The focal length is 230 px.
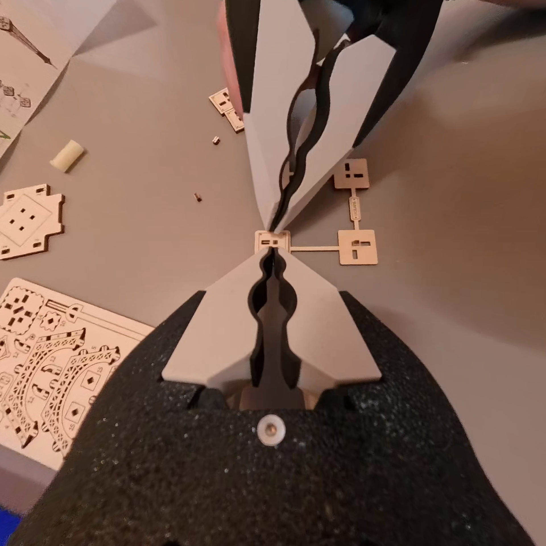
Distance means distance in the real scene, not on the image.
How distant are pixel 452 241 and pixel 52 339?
280mm

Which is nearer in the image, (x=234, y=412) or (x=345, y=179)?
(x=234, y=412)

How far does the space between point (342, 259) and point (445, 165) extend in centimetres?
11.3

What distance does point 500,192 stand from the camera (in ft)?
0.552

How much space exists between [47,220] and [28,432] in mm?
143

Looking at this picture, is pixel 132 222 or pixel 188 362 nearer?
pixel 188 362

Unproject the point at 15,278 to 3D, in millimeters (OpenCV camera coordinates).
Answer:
(-184, 4, 163)

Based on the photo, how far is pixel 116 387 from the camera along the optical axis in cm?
6.2

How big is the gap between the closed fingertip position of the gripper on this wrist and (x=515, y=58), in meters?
0.275

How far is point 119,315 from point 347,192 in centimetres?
18.5

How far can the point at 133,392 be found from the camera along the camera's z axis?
61 millimetres

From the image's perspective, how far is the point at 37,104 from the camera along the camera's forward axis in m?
0.202

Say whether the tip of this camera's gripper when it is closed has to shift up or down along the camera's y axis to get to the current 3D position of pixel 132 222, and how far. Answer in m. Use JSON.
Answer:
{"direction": "up", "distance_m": 0.024}

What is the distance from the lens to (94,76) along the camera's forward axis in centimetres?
21.3

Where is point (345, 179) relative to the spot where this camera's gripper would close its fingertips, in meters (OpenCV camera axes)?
(0.055, -0.057, 0.021)

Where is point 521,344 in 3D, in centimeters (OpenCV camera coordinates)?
(15.4, 4.4, 14.2)

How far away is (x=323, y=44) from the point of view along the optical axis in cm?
11.7

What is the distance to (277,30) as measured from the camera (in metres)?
0.094

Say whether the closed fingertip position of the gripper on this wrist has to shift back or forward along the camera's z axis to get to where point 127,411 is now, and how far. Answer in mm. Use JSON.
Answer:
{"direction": "back", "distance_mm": 96}

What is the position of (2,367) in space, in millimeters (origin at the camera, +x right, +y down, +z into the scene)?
(-175, 61, 148)

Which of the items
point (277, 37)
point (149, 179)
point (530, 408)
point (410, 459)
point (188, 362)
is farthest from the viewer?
point (149, 179)

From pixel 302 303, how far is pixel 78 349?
0.155m

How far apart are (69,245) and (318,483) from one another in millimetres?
214

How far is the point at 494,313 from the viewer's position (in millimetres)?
147

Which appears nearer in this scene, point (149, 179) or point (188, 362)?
point (188, 362)

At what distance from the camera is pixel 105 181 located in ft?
0.604

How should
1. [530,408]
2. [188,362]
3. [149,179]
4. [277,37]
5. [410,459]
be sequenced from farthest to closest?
[149,179] > [530,408] > [277,37] > [188,362] > [410,459]
